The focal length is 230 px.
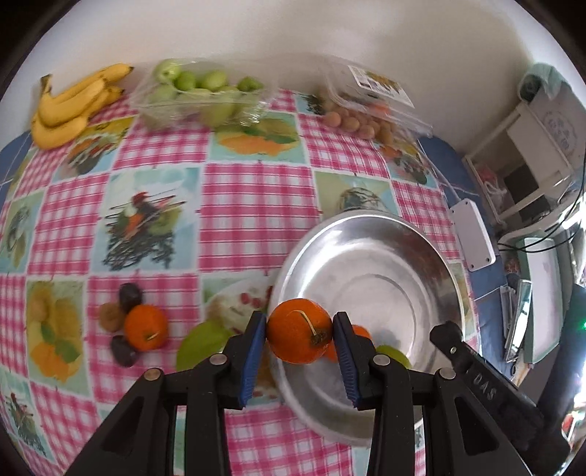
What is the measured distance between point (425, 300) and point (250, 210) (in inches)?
9.03

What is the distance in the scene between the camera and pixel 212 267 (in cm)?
19.2

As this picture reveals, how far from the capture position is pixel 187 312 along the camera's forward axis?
0.17 metres

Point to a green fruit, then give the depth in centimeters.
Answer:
[199,344], 14.1 centimeters

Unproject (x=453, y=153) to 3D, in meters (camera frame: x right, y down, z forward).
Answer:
(0.415, -0.277, 0.441)

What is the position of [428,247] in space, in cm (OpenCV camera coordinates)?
(15.7, -1.3, 23.6)

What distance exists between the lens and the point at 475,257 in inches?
11.17

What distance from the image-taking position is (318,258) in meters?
0.21

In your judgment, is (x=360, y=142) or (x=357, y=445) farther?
(x=360, y=142)

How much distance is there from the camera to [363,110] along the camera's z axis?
241 millimetres

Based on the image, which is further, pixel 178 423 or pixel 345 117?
pixel 345 117

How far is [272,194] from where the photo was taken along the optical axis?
23.3cm

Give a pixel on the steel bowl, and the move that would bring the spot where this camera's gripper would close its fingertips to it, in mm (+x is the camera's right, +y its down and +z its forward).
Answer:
[385,263], offset (101, -28, 113)

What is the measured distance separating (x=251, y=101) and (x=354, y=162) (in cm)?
15.8

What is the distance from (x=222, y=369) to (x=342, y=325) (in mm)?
58

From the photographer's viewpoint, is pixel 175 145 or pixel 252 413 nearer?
pixel 252 413

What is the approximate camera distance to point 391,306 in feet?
0.75

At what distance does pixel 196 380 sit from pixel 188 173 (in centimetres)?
21.9

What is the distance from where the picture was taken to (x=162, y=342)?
0.14 metres

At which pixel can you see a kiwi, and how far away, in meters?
(112, 317), 0.132 meters
